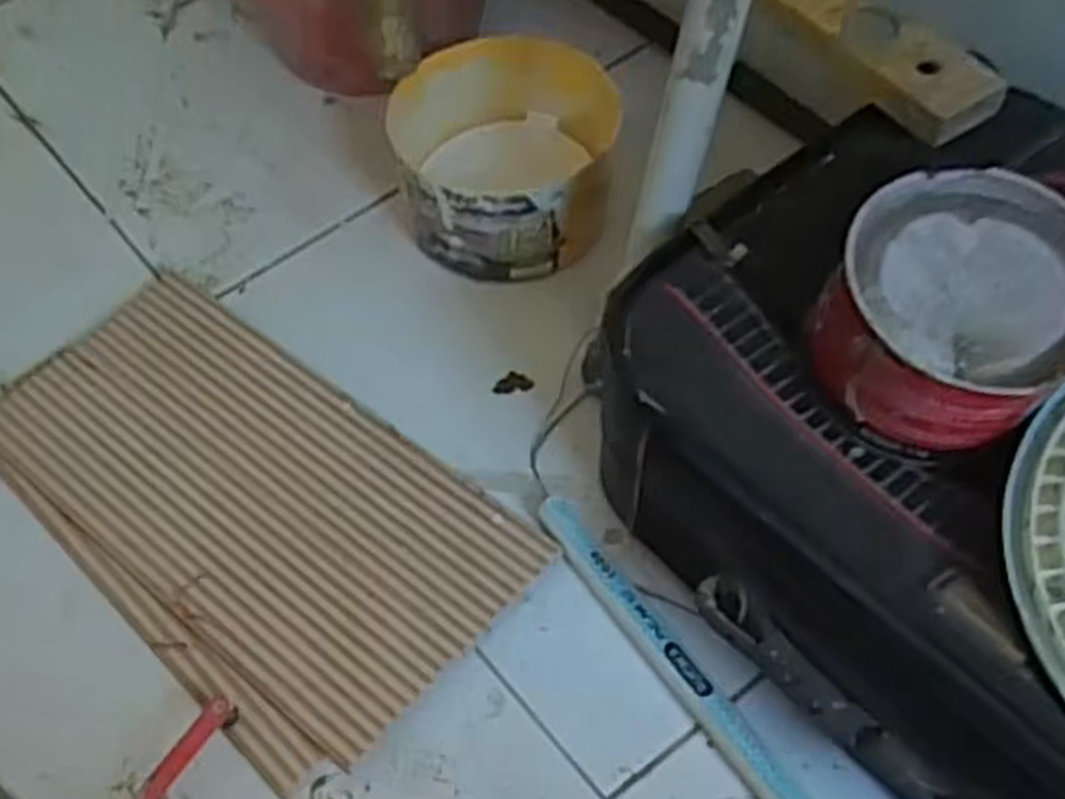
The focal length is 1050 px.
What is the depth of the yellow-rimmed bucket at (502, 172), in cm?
81.9
